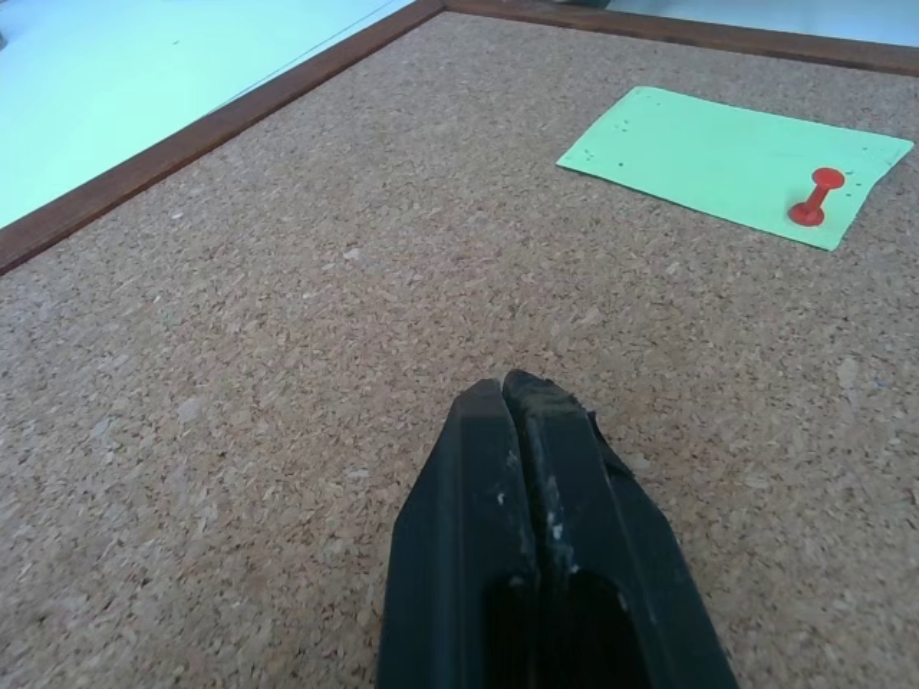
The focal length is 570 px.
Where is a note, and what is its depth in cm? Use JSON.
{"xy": [718, 151], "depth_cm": 16.2}
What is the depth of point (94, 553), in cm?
9.5
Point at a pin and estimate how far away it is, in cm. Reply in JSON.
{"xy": [813, 200], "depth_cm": 13.6}
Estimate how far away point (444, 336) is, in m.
0.122
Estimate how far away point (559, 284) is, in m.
0.130
